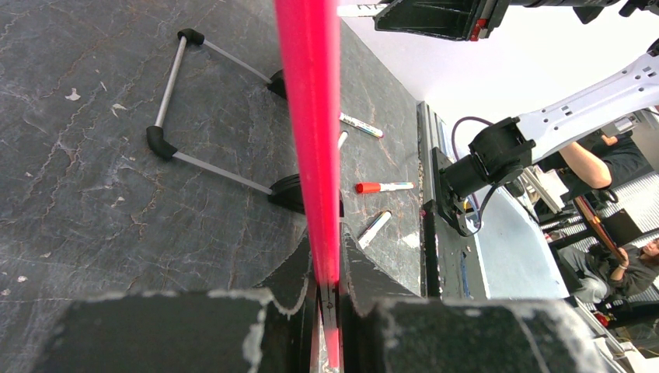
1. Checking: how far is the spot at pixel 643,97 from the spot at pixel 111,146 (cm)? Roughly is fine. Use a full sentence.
Measured in 3D, the distance from the spot at pixel 643,97 to the spot at pixel 111,146 is 62 cm.
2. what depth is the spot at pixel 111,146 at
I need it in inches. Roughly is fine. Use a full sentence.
The distance between the lens and the spot at pixel 111,146 is 8 in.
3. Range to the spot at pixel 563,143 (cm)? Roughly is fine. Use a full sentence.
The camera is separated from the spot at pixel 563,143 by 51 cm.
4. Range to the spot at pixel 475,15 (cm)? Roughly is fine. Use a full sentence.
From the viewpoint of this photo, the spot at pixel 475,15 is 28 cm away.
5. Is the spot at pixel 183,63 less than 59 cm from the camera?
Yes
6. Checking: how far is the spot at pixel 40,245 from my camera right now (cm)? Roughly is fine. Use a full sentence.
Relative to the camera, the spot at pixel 40,245 sits at a depth of 16 cm.
